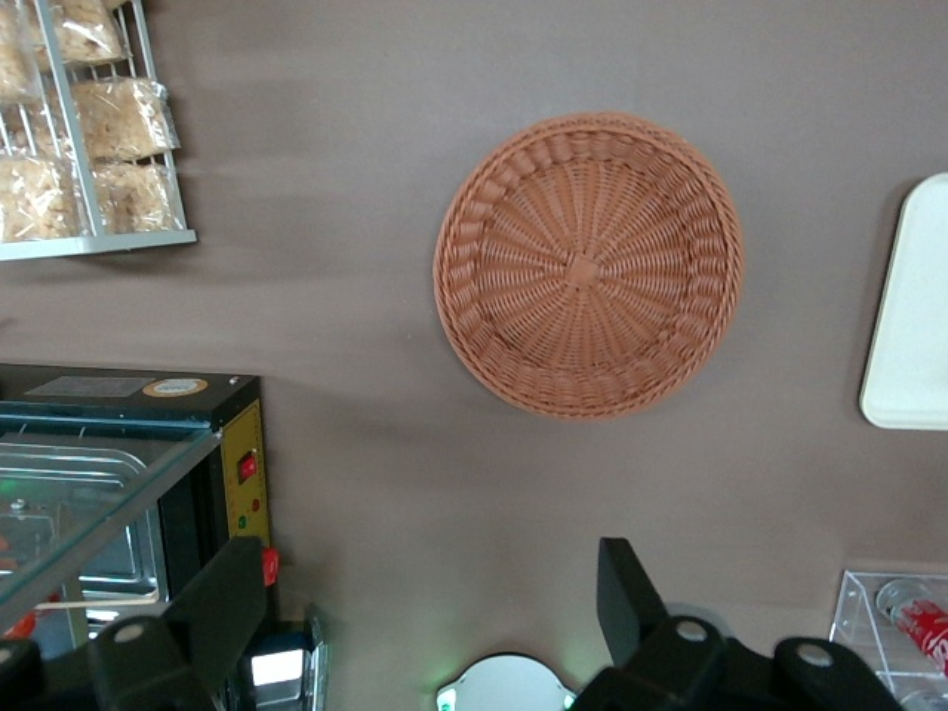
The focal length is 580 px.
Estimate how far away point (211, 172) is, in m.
0.591
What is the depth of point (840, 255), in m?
0.590
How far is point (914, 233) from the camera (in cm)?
58.0
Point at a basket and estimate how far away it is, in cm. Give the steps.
Pixel: (590, 252)
Endpoints: (434, 265), (741, 265)
Apparent size = 741 − 434 = 307 px
Physical size ≈ 29.1 cm
Depth = focal length × physical size / apparent size = 580 × 29.1 / 307 = 55.0 cm
